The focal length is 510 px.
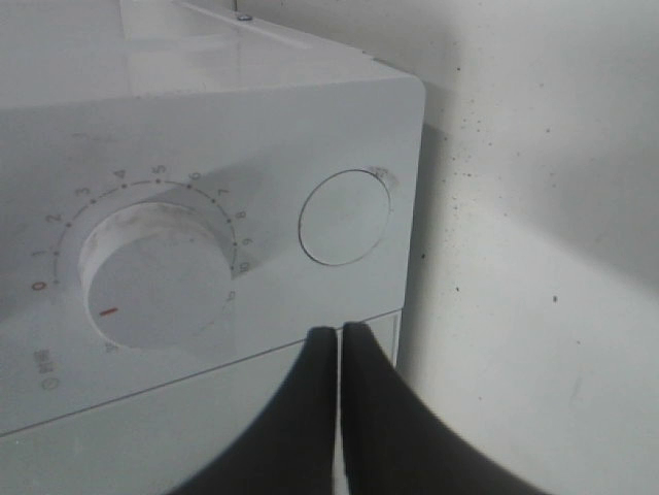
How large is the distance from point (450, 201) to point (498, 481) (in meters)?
0.139

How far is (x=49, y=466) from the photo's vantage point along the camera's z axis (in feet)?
0.528

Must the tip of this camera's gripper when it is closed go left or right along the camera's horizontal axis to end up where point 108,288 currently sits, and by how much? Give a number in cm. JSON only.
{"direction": "left", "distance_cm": 5.5}

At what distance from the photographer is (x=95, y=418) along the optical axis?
160 mm

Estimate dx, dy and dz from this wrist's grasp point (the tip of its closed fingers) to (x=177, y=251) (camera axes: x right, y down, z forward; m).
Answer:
(-0.039, -0.026, 0.011)

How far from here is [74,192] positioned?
0.128 metres

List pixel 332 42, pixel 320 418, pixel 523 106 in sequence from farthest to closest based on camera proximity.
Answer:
pixel 332 42 > pixel 523 106 > pixel 320 418

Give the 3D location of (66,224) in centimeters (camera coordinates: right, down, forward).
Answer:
(-6.6, -0.1, 13.1)

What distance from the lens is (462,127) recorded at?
0.593 feet

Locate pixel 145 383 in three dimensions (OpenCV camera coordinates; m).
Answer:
(-0.058, 0.048, 0.163)

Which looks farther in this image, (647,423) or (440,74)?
(440,74)

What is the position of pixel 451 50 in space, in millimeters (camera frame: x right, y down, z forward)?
(42, -63, 181)

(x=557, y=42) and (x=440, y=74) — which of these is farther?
(x=440, y=74)

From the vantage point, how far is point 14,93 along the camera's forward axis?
0.124 metres

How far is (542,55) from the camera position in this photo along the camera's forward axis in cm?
14.7

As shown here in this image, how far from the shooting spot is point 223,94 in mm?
138

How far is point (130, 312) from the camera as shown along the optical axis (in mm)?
132

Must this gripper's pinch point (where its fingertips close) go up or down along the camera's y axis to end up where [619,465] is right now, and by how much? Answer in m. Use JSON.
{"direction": "down", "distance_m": 0.032}

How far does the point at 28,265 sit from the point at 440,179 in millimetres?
137

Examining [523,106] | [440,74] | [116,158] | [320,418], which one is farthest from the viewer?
[440,74]

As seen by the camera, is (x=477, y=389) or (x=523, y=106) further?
(x=477, y=389)

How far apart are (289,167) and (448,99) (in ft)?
0.229

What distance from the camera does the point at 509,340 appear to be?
6.76 inches

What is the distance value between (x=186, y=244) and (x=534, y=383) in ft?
0.376

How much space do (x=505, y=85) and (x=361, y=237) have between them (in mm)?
66

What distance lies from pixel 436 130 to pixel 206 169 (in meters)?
0.093

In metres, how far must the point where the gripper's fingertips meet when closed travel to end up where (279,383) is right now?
0.076
